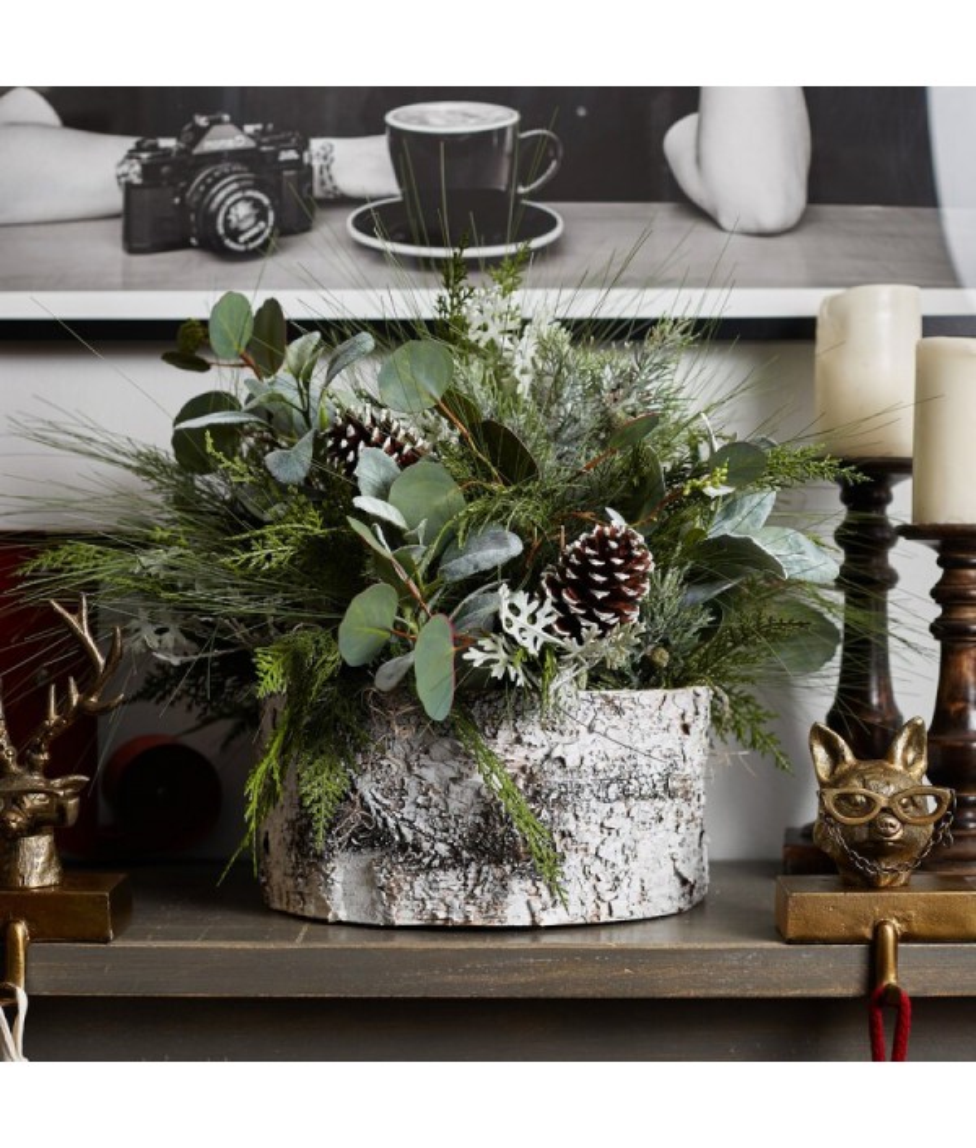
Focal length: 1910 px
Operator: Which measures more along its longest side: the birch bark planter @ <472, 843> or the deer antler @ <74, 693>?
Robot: the birch bark planter
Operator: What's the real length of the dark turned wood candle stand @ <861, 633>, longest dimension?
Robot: ~0.302 metres
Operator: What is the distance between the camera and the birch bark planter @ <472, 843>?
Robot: ~1.172 metres
